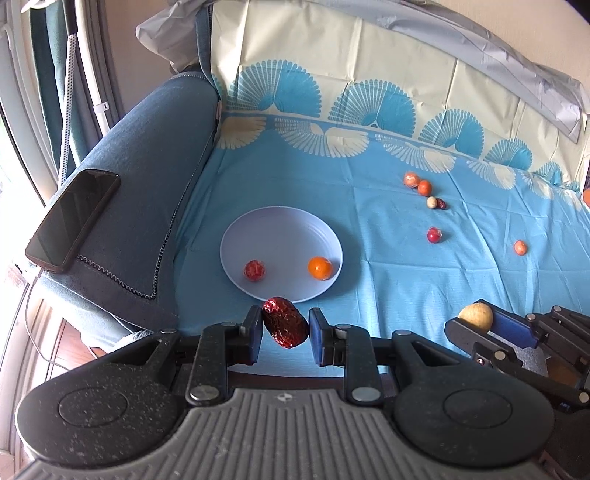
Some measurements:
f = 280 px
From this vantage point, how far off is pixel [250, 270] in inches? Number only.

16.2

Pixel [455, 253] is how far from the camera in inches? Number only.

19.7

distance pixel [196, 58] and pixel [455, 253]
[inches] Number only.

34.0

